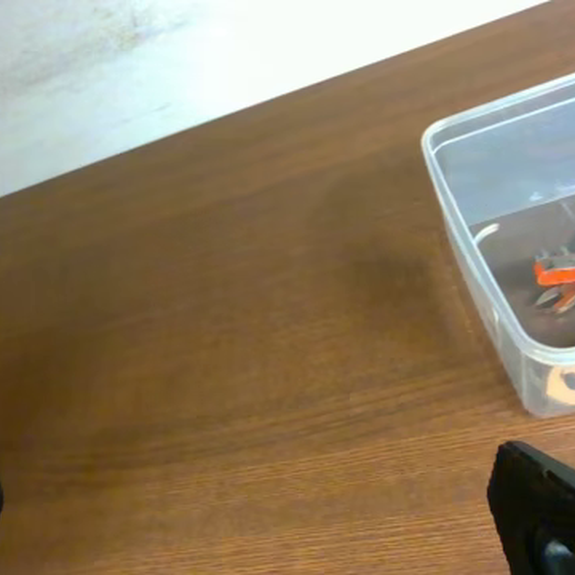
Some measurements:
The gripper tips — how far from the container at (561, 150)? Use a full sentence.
The container lies roughly 36.7 cm from the fingertips.

